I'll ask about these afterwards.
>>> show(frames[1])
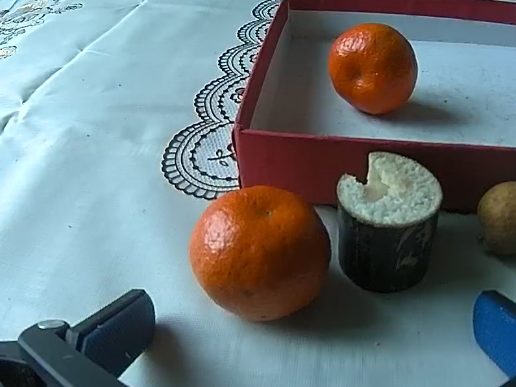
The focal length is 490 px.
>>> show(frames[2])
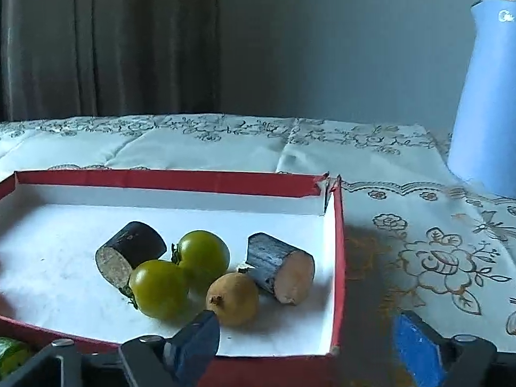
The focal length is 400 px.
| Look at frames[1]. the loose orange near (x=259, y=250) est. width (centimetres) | 4.1 |
